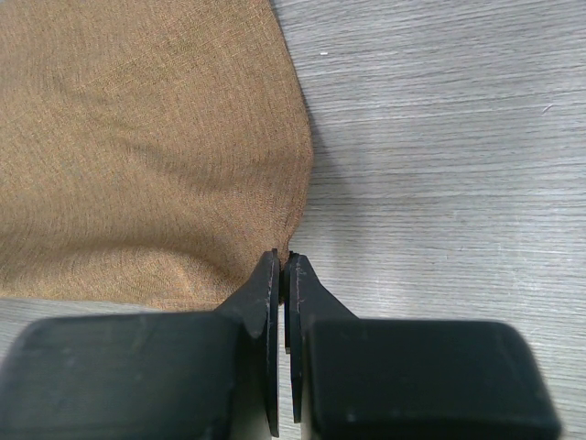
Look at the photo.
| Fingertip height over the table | 3.3 inches. |
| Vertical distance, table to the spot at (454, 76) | 0.0 inches. |
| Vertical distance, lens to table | 8.7 inches. |
